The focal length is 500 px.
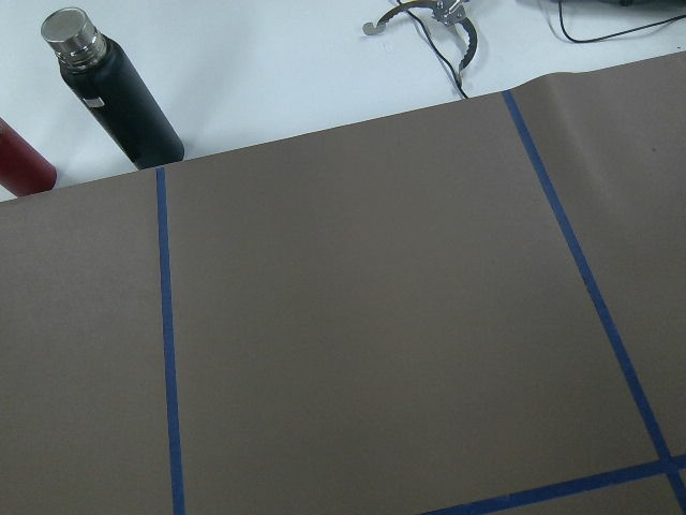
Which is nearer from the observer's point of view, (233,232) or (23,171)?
(233,232)

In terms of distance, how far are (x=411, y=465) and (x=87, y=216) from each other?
419mm

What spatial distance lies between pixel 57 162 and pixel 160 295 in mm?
324

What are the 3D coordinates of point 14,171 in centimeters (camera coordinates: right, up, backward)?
(-41.1, 11.2, -62.1)

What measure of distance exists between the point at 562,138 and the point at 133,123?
489mm

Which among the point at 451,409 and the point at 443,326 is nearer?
the point at 451,409

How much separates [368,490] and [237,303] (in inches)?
8.17

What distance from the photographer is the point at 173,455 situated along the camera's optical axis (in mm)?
435

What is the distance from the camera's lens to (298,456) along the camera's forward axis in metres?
0.426

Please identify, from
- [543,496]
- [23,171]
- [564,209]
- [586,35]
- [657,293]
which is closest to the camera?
[543,496]

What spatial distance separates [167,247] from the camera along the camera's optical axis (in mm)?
517

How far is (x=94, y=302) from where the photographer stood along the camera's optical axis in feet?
1.642

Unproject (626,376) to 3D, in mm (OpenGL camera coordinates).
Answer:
(243, -99, -428)

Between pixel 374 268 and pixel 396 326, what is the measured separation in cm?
6.2

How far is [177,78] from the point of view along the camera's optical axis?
0.736 m

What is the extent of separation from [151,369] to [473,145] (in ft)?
1.297

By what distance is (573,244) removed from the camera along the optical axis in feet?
1.572

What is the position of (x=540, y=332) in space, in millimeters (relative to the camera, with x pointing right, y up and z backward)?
(177, -64, -449)

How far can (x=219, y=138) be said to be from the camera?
0.687 m

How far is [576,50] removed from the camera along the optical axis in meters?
0.705

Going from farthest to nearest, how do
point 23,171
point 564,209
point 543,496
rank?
point 23,171, point 564,209, point 543,496

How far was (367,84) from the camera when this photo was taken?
70.3cm
